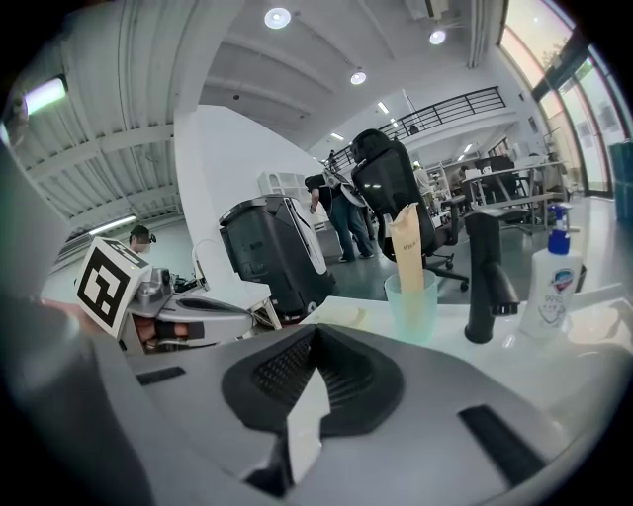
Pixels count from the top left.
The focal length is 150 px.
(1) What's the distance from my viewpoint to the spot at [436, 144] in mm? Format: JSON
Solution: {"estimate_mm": 3355}
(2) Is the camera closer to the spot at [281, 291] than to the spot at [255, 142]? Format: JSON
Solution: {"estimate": true}
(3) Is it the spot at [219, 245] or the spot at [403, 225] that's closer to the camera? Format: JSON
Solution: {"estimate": "spot at [403, 225]"}
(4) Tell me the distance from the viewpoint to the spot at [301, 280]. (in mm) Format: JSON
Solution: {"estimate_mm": 1107}
